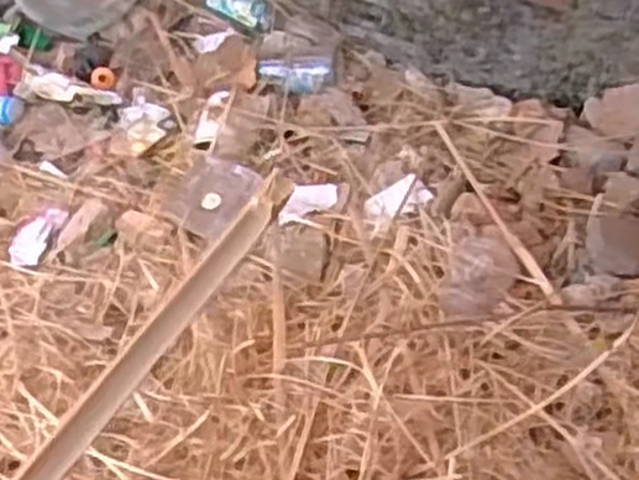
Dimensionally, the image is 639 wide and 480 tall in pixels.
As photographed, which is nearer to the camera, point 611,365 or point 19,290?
point 611,365

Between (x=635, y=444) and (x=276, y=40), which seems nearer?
(x=635, y=444)

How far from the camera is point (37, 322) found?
3.486 feet

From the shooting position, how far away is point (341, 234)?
1.128m

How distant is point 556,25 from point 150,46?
0.610 metres

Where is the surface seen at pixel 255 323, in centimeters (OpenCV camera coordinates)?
(-6.9, 8.9, 100.3)

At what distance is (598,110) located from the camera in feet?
4.296

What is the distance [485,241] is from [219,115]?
1.448 feet

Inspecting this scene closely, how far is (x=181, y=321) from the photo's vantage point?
1.677 feet

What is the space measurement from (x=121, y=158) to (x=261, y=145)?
7.45 inches

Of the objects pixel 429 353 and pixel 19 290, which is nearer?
pixel 429 353

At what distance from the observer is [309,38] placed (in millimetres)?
1420

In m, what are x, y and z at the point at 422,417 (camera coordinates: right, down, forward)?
(0.102, 0.176, 0.927)

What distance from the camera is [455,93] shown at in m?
1.350

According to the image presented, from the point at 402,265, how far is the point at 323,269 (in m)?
0.094

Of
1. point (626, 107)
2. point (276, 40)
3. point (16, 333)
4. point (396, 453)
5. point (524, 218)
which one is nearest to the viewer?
point (396, 453)

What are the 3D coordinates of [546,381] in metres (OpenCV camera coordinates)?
(0.236, 0.147, 0.969)

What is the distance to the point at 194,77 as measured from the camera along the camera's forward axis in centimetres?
140.0

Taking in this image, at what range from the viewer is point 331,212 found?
1.177 m

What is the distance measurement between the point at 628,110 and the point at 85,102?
764mm

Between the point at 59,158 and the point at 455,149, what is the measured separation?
539mm

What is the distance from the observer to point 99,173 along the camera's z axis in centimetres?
125.6

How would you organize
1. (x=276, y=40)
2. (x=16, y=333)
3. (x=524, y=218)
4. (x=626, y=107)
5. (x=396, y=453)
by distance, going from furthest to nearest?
1. (x=276, y=40)
2. (x=626, y=107)
3. (x=524, y=218)
4. (x=16, y=333)
5. (x=396, y=453)
